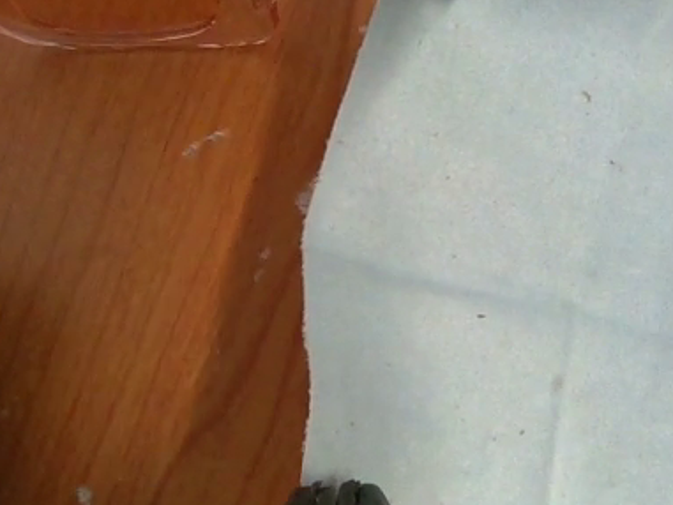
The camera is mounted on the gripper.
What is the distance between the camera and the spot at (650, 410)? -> 12.6 centimetres
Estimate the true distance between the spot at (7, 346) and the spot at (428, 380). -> 8.6 centimetres
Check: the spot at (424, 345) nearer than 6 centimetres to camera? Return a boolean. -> False
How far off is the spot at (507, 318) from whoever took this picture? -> 13.2 centimetres
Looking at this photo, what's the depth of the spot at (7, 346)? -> 14.1 centimetres
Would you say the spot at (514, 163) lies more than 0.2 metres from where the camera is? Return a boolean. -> False
